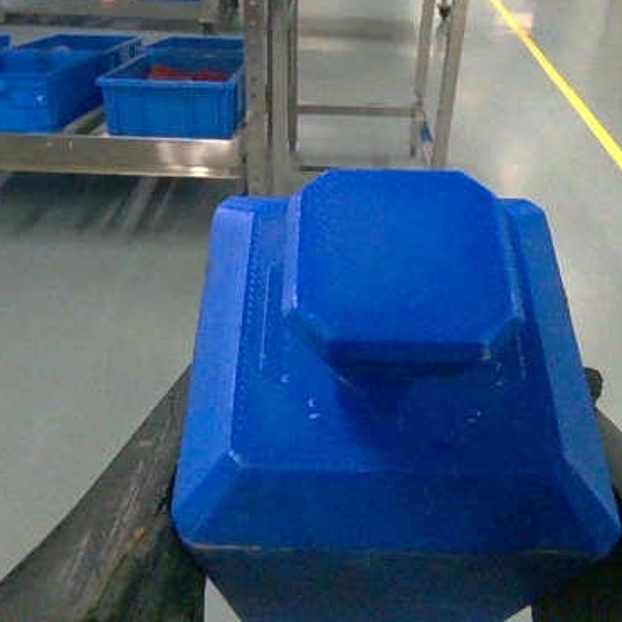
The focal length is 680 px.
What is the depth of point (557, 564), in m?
0.07
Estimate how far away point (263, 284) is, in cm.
7.7
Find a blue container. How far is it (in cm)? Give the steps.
Location: (394, 458)
Edges: (190, 396), (589, 396)
Apparent size = 589 - 190 = 399 px
Real size ≈ 4.1 cm
Depth = focal length · real size / apparent size = 680 · 4.1 / 399 = 7.0 cm
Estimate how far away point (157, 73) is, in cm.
213.0
